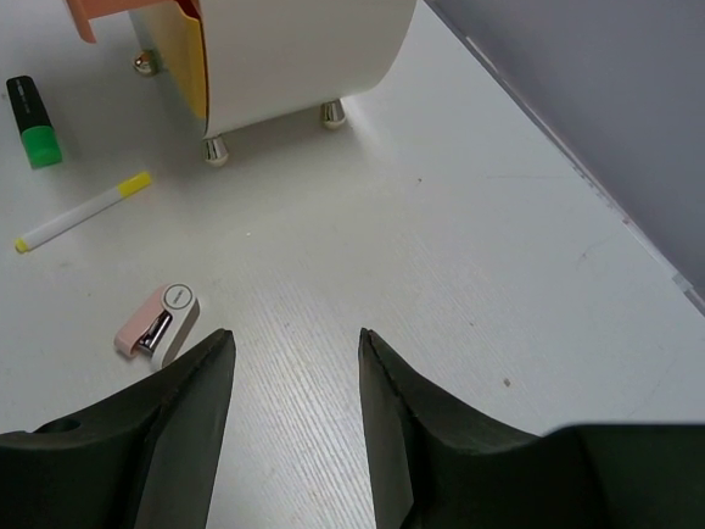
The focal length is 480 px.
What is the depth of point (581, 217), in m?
0.48
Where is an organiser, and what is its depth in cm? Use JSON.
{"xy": [291, 50], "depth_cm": 33.0}
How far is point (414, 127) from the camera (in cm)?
50.4
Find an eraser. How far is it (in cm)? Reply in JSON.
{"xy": [157, 323], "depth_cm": 35.5}
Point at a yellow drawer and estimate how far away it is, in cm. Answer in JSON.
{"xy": [175, 50], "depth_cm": 33.3}
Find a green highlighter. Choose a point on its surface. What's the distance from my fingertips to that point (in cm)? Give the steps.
Where the fingertips would meet: at (295, 342), depth ≈ 14.9 cm
Green highlighter: at (33, 121), depth ≈ 42.6 cm
Ahead = object depth − fingertip depth = 42.6 − 14.9 = 27.7 cm
Right of the fingertips ≈ -24.9 cm
Down from the fingertips ≈ -16.8 cm
Total distance = √(ahead² + right² + down²) = √(27.7² + (-24.9)² + (-16.8)²) = 40.9 cm
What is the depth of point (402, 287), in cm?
42.0
